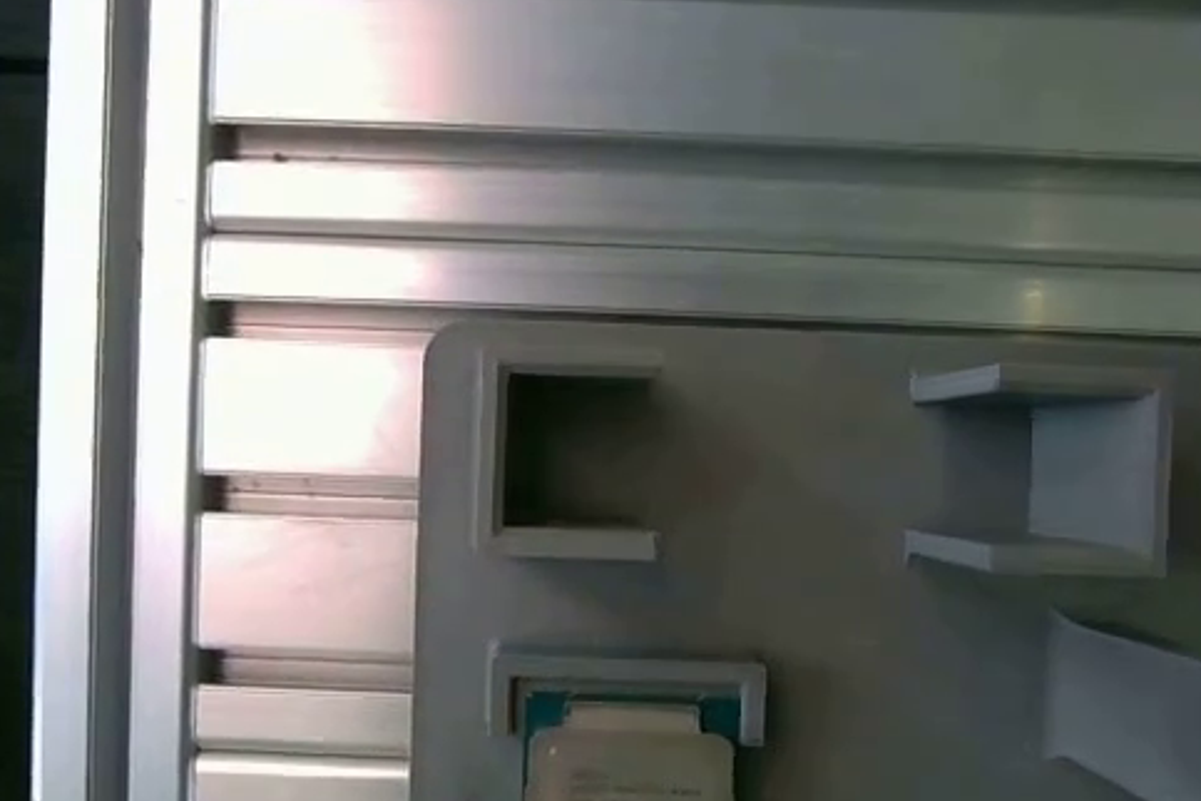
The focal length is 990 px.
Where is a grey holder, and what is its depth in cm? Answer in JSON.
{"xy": [1060, 446], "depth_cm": 20.5}
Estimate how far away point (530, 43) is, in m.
0.22
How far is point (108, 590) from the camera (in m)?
0.23
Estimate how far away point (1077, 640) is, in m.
0.21
